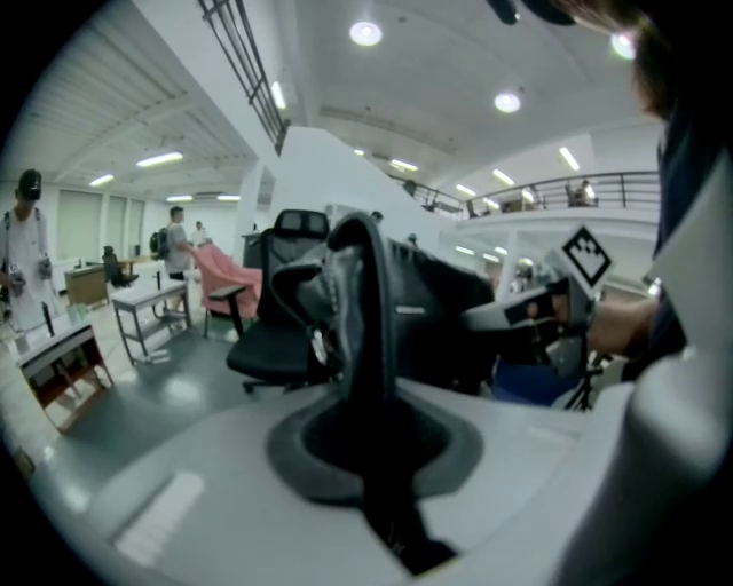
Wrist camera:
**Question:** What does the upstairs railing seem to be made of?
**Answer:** Dark-painted metal

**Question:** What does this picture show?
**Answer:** A fisheye view of a black, leather-like object on a pale tabletop, in a large white room with several people.

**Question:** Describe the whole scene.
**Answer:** This is a bright, two-level indoor space with white walls, ceiling lights and a railed upper floor. A shiny black object stands on a light surface up close, with office chairs, small tables and a pink-draped item behind it. A few people stand on the left, and someone's arm is visible on the right near a black-and-white marker.

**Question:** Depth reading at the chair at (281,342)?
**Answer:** 2.5 ft

